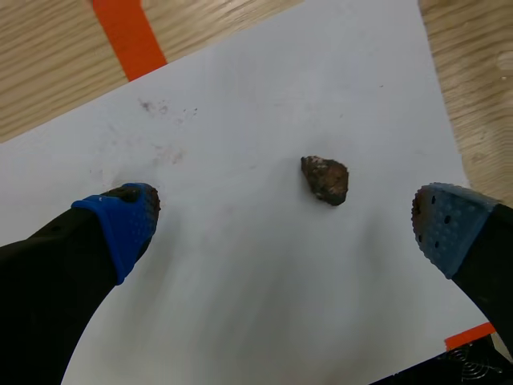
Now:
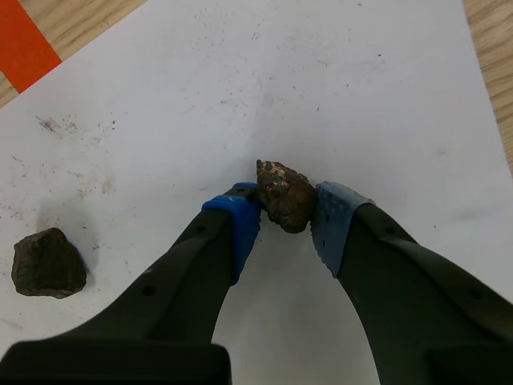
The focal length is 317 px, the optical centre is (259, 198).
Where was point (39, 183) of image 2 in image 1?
[124, 150]
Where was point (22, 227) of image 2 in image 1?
[100, 186]
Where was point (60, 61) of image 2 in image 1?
[165, 62]
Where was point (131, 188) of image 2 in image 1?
[197, 161]
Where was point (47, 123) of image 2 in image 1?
[146, 104]
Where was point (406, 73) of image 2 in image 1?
[399, 98]
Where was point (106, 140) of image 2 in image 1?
[186, 122]
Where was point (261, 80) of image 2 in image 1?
[305, 92]
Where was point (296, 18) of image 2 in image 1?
[332, 55]
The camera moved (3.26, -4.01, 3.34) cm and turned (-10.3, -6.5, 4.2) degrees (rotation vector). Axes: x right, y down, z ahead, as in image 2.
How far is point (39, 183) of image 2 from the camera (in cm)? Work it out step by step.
In image 1: (124, 150)
Lens distortion: small
Without the rotation = (124, 150) rotated by (10.3, 6.5, -4.2) degrees = (155, 102)
Disparity in x = 155 - 39 = 116 px
Pixels from centre = 155 - 259 = -104 px
Depth = (focal length * move right - pixels from centre * move ahead) / disparity = (317 * 3.26 - (-104) * 3.34) / 116 = (1033.42 - (-347.36)) / 116 = 1380.78 / 116 = 11.9 cm
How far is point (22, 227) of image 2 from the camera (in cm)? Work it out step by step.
In image 1: (100, 186)
Lens distortion: small
Without the rotation = (100, 186) rotated by (10.3, 6.5, -4.2) degrees = (138, 140)
Disparity in x = 138 - 22 = 116 px
Pixels from centre = 138 - 259 = -121 px
Depth = (focal length * move right - pixels from centre * move ahead) / disparity = (317 * 3.26 - (-121) * 3.34) / 116 = (1033.42 - (-404.14)) / 116 = 1437.56 / 116 = 12.4 cm
